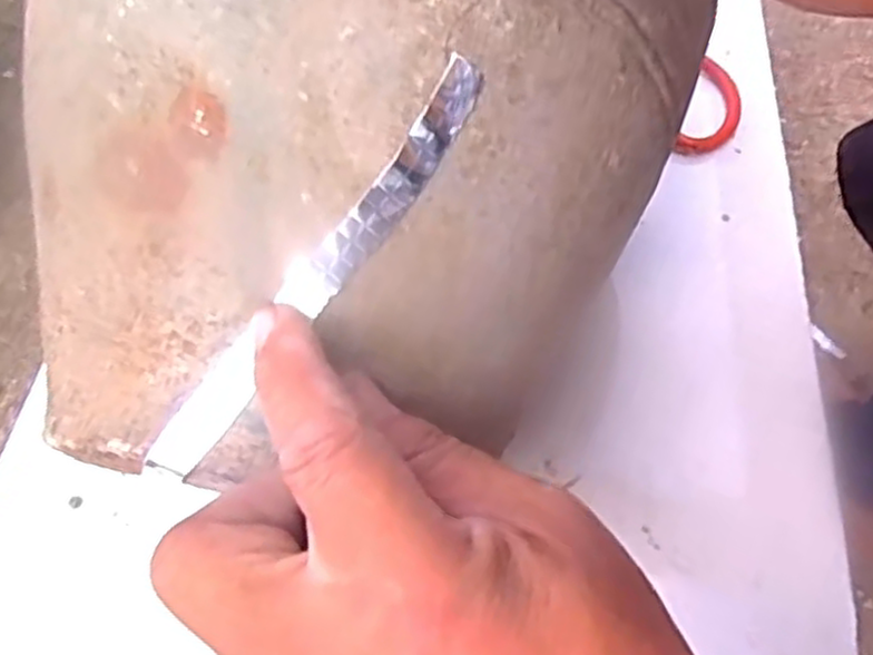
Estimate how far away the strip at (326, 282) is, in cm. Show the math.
Edge pixels: (478, 67), (168, 472)
Physical span: about 13.2 cm
Span in the image = sqrt((478 - 168)^2 + (472 - 67)^2) = 510 px
Focal length: about 800 px
Depth = focal length * physical span / span in the image = 800 * 13.2 / 510 = 20.7 cm
